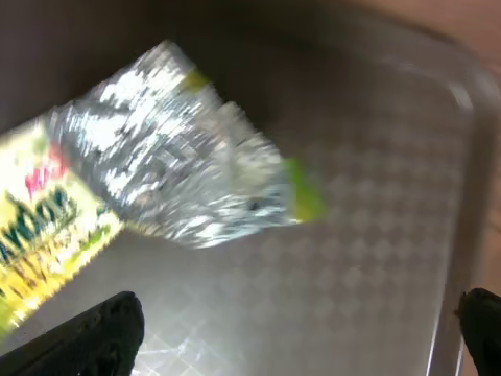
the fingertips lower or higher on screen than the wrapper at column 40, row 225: Lower.
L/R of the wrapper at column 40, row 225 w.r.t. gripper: Left.
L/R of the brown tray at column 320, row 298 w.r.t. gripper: Right.
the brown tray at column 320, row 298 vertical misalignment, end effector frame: Down by 6.9 cm.
